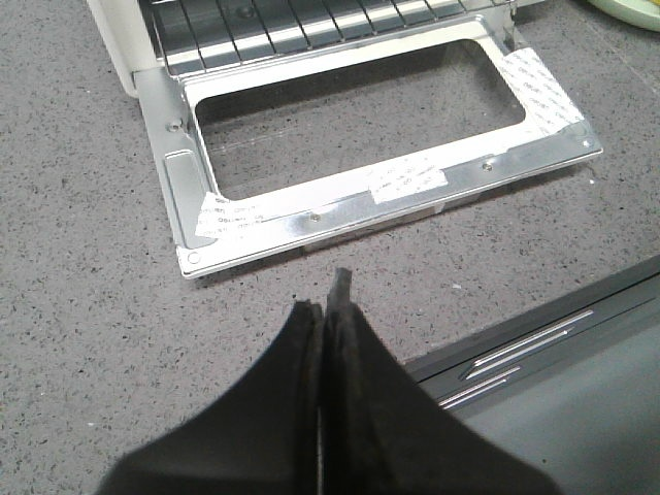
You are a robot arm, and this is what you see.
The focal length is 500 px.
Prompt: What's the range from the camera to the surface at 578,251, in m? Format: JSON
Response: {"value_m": 0.340}

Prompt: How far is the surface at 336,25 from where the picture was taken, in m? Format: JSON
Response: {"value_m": 0.383}

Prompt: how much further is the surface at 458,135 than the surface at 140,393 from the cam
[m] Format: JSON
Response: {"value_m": 0.102}

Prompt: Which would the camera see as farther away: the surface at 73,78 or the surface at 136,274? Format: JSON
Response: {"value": "surface at 73,78"}

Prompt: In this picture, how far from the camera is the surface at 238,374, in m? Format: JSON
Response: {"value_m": 0.291}

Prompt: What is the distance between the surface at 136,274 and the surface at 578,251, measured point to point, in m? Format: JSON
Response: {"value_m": 0.289}

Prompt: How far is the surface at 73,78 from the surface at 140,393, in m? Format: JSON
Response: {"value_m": 0.262}

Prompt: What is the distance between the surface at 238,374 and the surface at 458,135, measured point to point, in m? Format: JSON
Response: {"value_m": 0.235}

